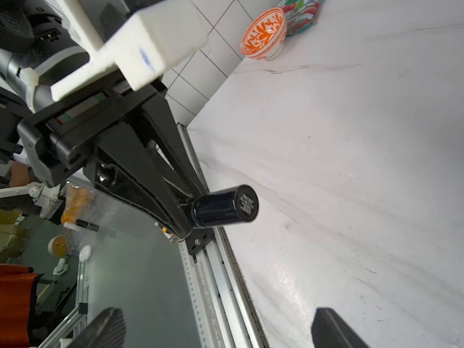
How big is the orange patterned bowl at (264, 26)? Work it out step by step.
True span: about 12.0 cm
Edges: (257, 59), (272, 8)
Span in the image = sqrt((272 - 257)^2 + (59 - 8)^2) = 53 px
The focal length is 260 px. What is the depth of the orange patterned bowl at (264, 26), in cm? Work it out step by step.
Depth = focal length * true span / span in the image = 260 * 12.0 / 53 = 58.9 cm
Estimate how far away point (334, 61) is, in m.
0.469
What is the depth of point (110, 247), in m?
0.802
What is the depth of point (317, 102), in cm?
46.1
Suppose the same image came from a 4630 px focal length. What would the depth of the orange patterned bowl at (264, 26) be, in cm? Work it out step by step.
Depth = focal length * true span / span in the image = 4630 * 12.0 / 53 = 1048.3 cm
